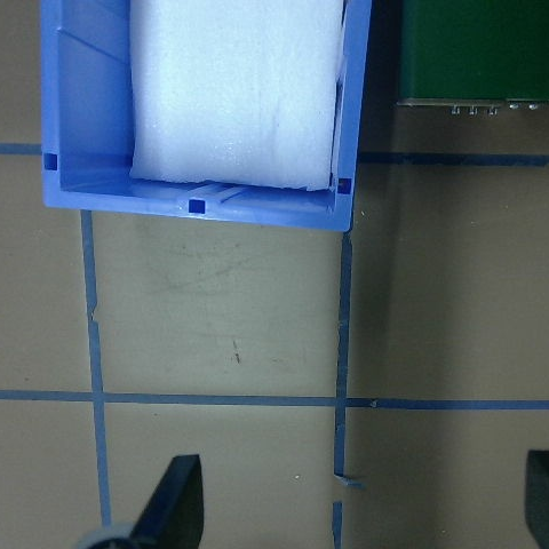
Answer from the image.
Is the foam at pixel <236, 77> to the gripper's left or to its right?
Left.
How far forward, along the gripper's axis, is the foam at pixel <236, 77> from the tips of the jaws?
28.9 centimeters.
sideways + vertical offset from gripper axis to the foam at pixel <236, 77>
Left by 8.1 centimeters, then up by 18.7 centimeters.
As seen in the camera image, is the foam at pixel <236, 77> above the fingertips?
Yes.
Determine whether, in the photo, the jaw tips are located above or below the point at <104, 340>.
Below.
